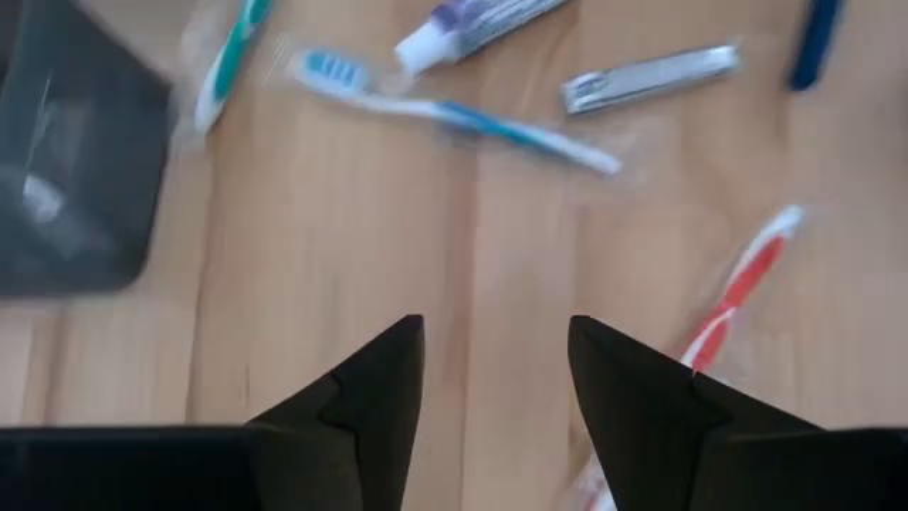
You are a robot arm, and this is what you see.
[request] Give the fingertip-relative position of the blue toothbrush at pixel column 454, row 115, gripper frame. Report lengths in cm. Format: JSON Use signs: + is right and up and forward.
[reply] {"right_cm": -1.2, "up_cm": 4.6, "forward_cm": 12.5}
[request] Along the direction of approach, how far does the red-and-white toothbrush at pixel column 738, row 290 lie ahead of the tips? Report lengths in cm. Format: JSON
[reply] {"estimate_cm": 8.2}
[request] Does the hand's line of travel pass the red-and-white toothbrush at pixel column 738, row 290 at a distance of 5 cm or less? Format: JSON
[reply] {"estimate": false}
